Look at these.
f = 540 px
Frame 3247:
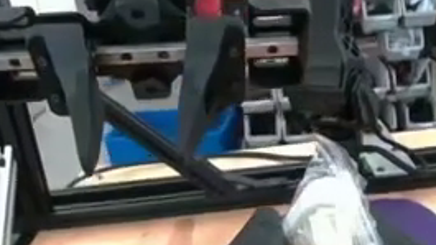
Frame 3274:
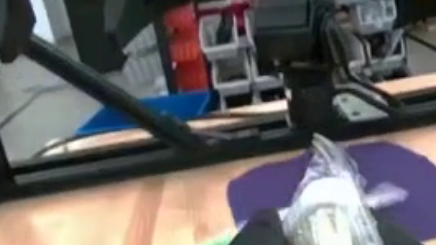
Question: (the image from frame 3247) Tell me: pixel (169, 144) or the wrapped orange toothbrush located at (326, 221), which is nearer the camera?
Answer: the wrapped orange toothbrush located at (326, 221)

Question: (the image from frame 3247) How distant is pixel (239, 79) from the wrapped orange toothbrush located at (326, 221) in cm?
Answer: about 21.0 cm

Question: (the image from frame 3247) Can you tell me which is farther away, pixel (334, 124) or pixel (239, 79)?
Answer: pixel (334, 124)

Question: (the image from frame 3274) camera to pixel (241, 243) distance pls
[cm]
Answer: about 8.4 cm

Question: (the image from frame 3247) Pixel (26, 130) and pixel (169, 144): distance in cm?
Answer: about 15.5 cm

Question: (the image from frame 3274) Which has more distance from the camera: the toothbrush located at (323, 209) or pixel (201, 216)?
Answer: pixel (201, 216)

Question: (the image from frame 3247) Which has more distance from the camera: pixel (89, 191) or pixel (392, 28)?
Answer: pixel (392, 28)

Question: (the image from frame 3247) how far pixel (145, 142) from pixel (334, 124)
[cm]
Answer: about 21.3 cm

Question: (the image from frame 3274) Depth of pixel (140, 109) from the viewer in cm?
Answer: about 56.5 cm

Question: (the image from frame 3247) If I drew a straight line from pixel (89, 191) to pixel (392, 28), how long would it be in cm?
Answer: about 171.5 cm

